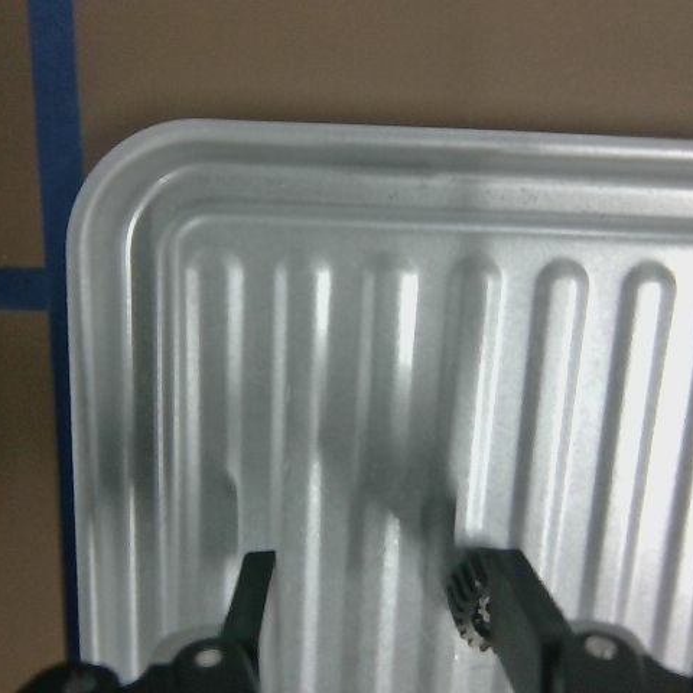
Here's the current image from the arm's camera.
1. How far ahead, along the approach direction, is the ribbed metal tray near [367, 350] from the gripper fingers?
0.9 cm
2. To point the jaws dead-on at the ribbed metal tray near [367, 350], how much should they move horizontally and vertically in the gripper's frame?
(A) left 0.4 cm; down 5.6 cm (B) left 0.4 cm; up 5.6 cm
(B) left 0.4 cm; up 5.6 cm
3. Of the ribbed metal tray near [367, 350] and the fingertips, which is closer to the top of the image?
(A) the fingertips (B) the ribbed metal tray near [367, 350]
(B) the ribbed metal tray near [367, 350]
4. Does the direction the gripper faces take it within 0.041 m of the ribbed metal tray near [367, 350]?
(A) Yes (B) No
(B) No
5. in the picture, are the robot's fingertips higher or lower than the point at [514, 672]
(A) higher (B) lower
(A) higher
